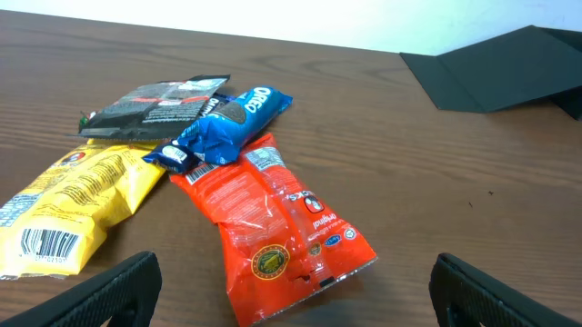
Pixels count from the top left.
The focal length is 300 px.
Question: Would a sideways shift to the camera's left take the gripper toward or away from the black packet at [152, 113]?
A) toward
B) away from
Answer: A

Question: Suppose a pointer is wrongly resting on the yellow packet at [87, 192] instead of the blue packet at [215, 137]. To fix it, should it slide left or right in the picture?
A) right
B) left
Answer: A

Question: In a y-up frame laid over the photo, is the y component of the offset vector from the yellow packet at [87, 192] toward the black packet at [152, 113] positive or negative?
A) negative
B) positive
Answer: B

Question: Panning a tight window horizontally from the yellow packet at [87, 192] toward the blue packet at [215, 137]: is that a pan to the left or right?
A) left
B) right
Answer: B

